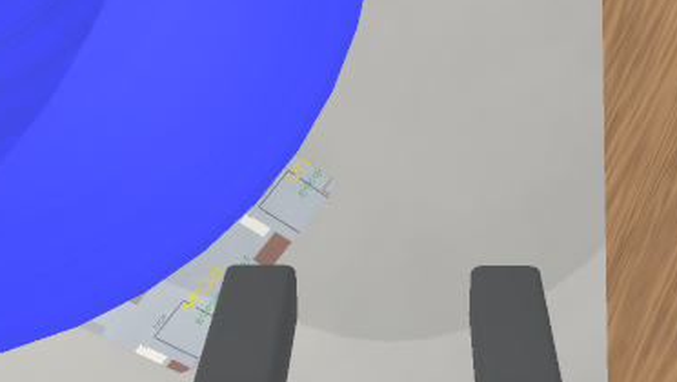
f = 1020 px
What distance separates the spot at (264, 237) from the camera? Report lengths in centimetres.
35.6 centimetres.
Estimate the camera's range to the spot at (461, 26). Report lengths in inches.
13.9 inches.
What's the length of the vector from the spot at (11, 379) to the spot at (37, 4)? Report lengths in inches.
5.0 inches.
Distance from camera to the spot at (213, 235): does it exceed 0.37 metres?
No.
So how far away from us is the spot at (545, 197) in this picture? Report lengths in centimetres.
40.2 centimetres.
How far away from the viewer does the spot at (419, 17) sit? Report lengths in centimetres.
34.4 centimetres.
